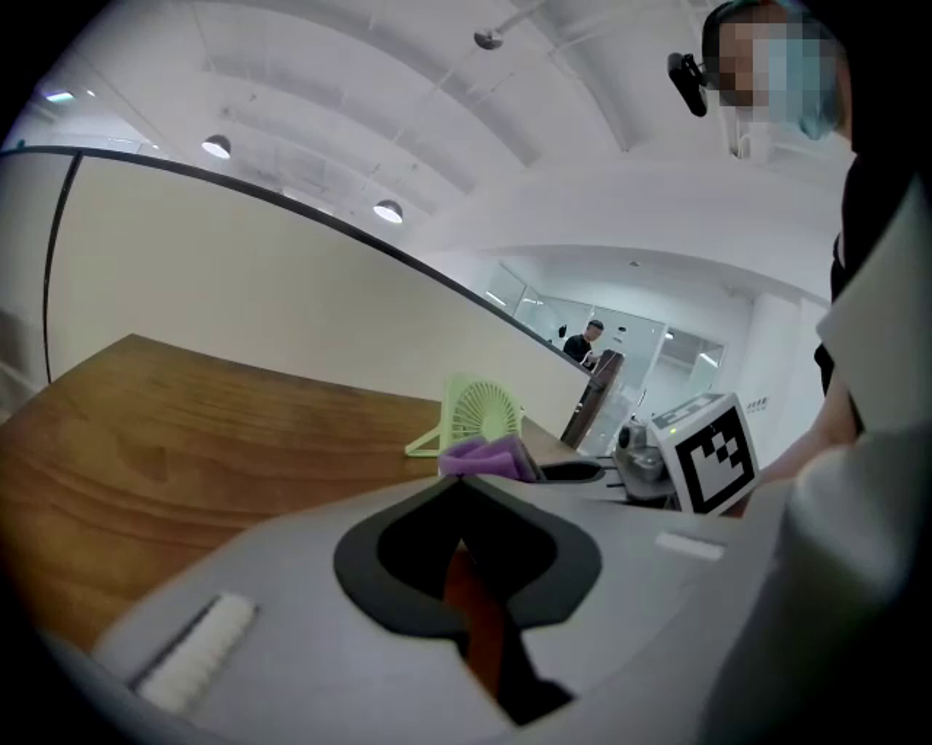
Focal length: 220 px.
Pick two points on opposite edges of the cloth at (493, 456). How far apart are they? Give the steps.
Physical size: about 7.6 cm
Endpoints: (443, 453), (532, 459)
Apparent size = sqrt((532 - 443)^2 + (459 - 453)^2) = 89 px
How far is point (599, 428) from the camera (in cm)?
305.6
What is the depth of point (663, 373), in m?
2.867
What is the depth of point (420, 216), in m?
4.524
